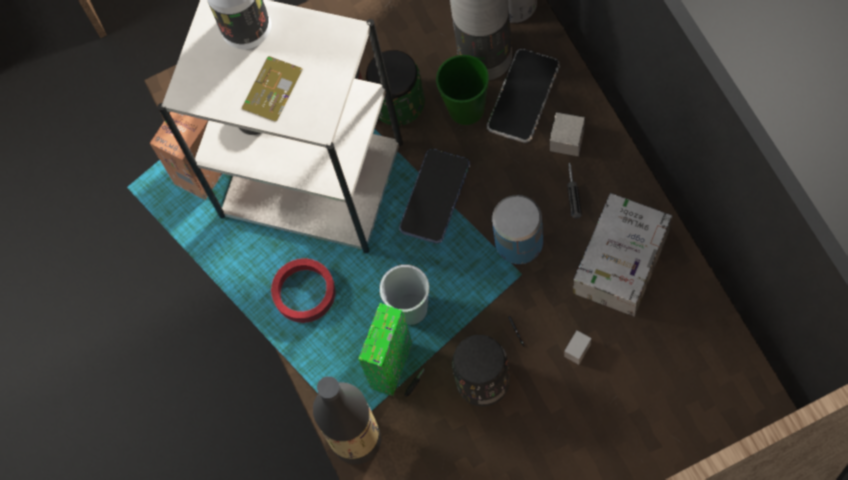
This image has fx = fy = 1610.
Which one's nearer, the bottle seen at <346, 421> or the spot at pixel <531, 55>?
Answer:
The bottle seen at <346, 421>.
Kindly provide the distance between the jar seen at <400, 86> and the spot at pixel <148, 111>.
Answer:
102 centimetres.
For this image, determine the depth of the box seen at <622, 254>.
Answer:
241 centimetres.
